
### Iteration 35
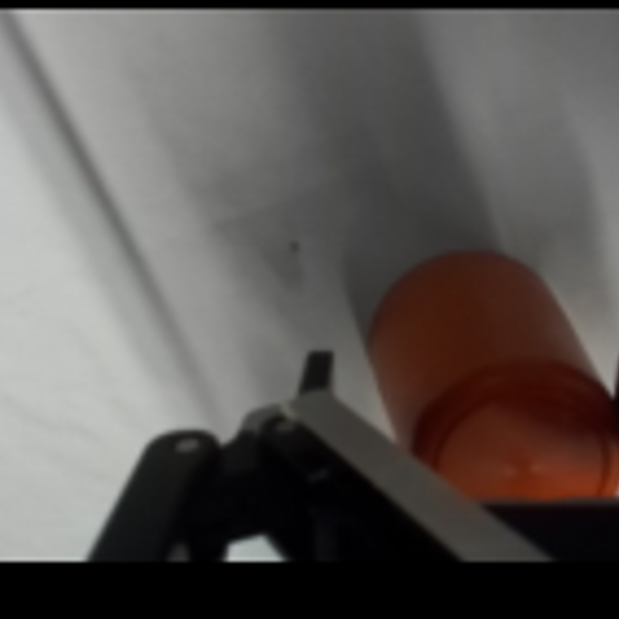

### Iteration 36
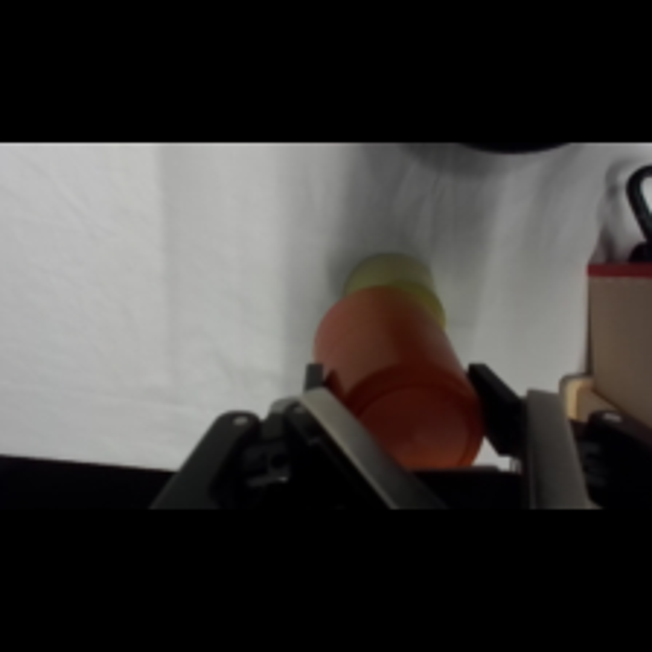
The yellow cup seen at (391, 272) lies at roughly 24.3 cm from the camera.
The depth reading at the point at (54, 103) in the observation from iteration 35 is 19.7 cm.
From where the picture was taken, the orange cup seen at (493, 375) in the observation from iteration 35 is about 12.9 cm away.
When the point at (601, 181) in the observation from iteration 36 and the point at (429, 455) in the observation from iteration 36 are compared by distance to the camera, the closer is the point at (429, 455) in the observation from iteration 36.
